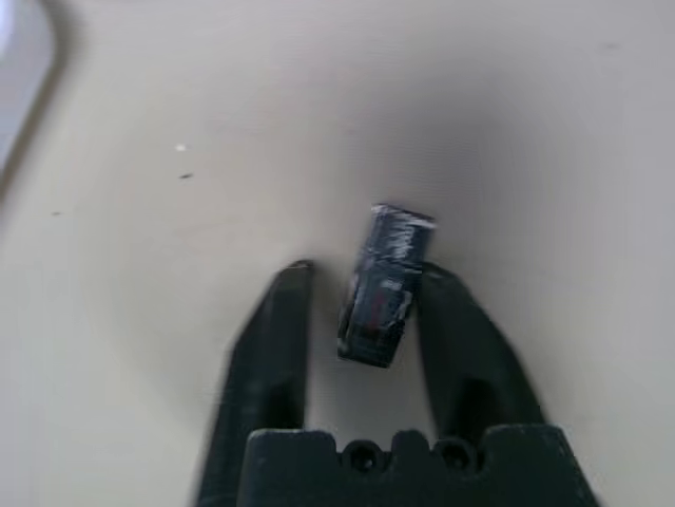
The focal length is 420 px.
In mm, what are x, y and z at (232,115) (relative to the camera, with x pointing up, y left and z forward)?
(38, 27, 115)

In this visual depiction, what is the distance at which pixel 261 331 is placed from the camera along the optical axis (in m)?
0.090

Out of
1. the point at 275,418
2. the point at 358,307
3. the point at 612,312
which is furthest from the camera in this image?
the point at 612,312

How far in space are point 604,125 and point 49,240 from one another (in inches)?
6.58

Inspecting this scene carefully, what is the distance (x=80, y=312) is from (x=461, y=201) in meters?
0.115

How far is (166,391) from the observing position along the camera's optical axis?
0.121m

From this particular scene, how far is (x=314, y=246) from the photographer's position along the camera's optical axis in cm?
12.2

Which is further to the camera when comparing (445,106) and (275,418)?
(445,106)

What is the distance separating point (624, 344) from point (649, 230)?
38mm

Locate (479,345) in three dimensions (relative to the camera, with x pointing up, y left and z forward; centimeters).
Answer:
(-2.0, -3.1, 8.8)

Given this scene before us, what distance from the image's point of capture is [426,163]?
12.3 cm

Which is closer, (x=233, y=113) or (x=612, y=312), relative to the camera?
(x=233, y=113)

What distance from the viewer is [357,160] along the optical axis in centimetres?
12.0

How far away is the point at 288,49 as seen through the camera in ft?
0.375

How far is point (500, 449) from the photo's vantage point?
0.200 feet

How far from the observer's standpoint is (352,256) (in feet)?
0.405

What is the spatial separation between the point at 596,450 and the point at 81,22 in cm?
20.4

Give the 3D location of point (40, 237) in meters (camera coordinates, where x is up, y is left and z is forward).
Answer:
(0.004, 0.079, 0.112)

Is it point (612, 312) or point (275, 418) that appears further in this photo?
point (612, 312)

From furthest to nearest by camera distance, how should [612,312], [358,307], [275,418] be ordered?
[612,312], [358,307], [275,418]

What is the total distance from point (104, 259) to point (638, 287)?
0.166 m

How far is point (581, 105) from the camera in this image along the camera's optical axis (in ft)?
0.414
